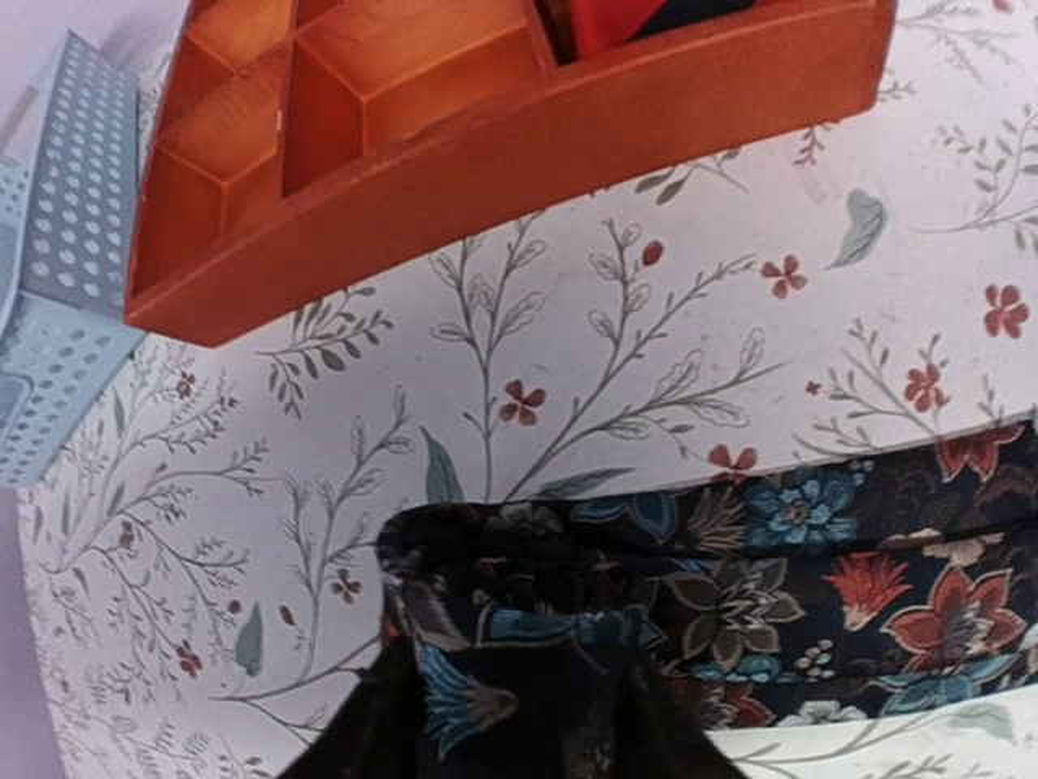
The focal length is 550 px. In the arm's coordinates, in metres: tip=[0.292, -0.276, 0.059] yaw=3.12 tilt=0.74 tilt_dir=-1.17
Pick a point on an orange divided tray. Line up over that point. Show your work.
Orange divided tray: at (341, 138)
Going straight down, the gripper lands at: (515, 661)
Offset right in the picture ≈ -0.081 m
Offset up in the picture ≈ 0.159 m
Picture right, in the arm's axes = (cos(yaw), sin(yaw)) = (cos(3.12), sin(3.12)) = (-1.000, 0.022)
Picture up, in the arm's axes = (-sin(yaw), cos(yaw)) = (-0.022, -1.000)
Move = offset right · picture right + offset up · picture up = -0.081 · (-1.000, 0.022) + 0.159 · (-0.022, -1.000) = (0.078, -0.161) m
New position = tip + move = (0.292, -0.276) + (0.078, -0.161) = (0.370, -0.437) m
Distance to move = √(0.078² + (-0.161)²) = 0.179 m
Lined up before the move (within 0.02 m)? 0.179 ≥ 0.02, so no
